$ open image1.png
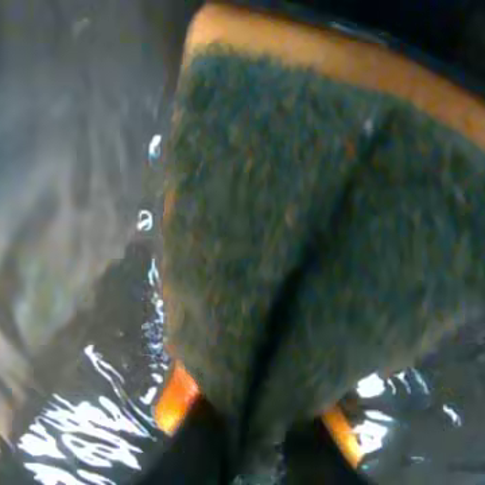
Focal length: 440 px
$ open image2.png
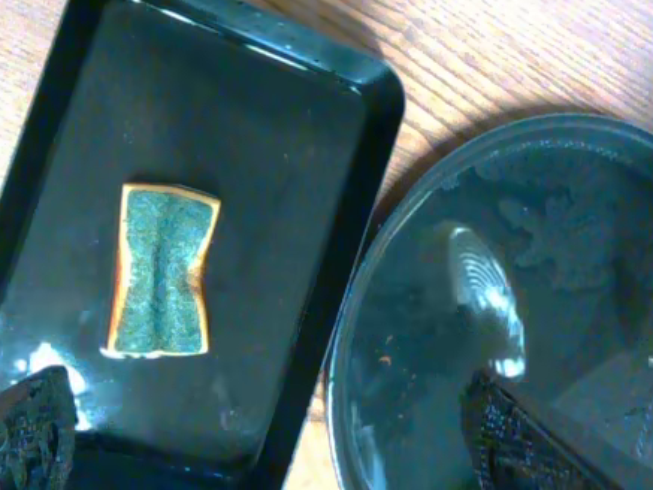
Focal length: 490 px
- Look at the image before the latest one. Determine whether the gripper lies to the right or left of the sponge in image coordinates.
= left
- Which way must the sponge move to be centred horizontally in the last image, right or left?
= right
